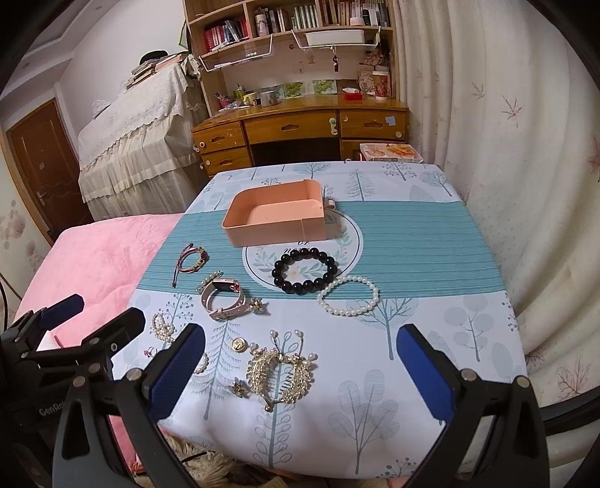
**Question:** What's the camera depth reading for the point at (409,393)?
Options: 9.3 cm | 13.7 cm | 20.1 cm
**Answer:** 20.1 cm

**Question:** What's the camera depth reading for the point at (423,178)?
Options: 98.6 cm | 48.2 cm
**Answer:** 48.2 cm

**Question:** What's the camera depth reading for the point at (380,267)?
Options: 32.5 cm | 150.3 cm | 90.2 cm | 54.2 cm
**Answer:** 32.5 cm

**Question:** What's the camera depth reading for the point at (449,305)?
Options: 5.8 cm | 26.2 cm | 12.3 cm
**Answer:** 26.2 cm

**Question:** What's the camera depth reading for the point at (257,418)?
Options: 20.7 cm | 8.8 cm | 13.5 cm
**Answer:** 20.7 cm

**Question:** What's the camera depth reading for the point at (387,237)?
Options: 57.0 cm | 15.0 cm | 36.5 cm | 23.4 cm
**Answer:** 36.5 cm

